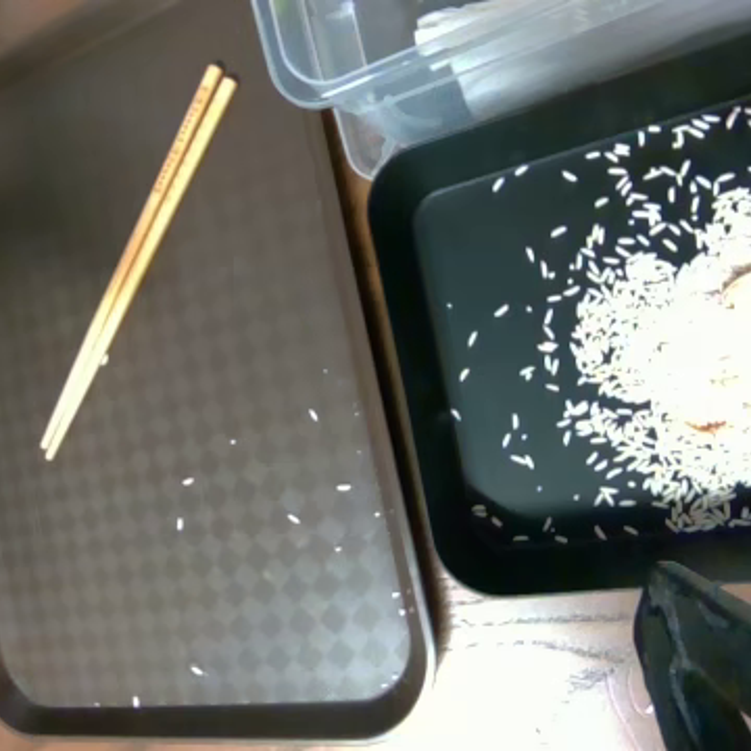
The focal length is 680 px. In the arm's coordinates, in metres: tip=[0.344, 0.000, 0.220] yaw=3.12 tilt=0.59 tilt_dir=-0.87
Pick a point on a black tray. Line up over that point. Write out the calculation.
Black tray: pixel (451, 240)
Where the gripper would land: (503, 454)
Gap right in the image ≈ -0.023 m
Gap up in the image ≈ 0.098 m
Image right, in the arm's axes = (cos(yaw), sin(yaw)) = (cos(3.12), sin(3.12)) = (-1.000, 0.022)
Image up, in the arm's axes = (-sin(yaw), cos(yaw)) = (-0.022, -1.000)
Move = gap right × image right + gap up × image up = -0.023 × (-1.000, 0.022) + 0.098 × (-0.022, -1.000) = (0.021, -0.099) m
Goal = tip + move = (0.344, 0.000) + (0.021, -0.099) = (0.365, -0.099) m
Length of the move = √(0.021² + (-0.099)²) = 0.101 m
Lined up before moving (within 0.02 m)? 0.101 ≥ 0.02, so no
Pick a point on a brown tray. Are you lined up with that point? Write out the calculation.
Brown tray: pixel (243, 618)
Where the gripper would land: (503, 454)
Gap right in the image ≈ -0.132 m
Gap up in the image ≈ -0.095 m
Image right, in the arm's axes = (cos(yaw), sin(yaw)) = (cos(3.12), sin(3.12)) = (-1.000, 0.022)
Image up, in the arm's axes = (-sin(yaw), cos(yaw)) = (-0.022, -1.000)
Move = gap right × image right + gap up × image up = -0.132 × (-1.000, 0.022) + (-0.095) × (-0.022, -1.000) = (0.134, 0.092) m
Goal = tip + move = (0.344, 0.000) + (0.134, 0.092) = (0.478, 0.092) m
Length of the move = √(0.134² + 0.092²) = 0.163 m
Lined up (within 0.02 m)? 0.163 ≥ 0.02, so no
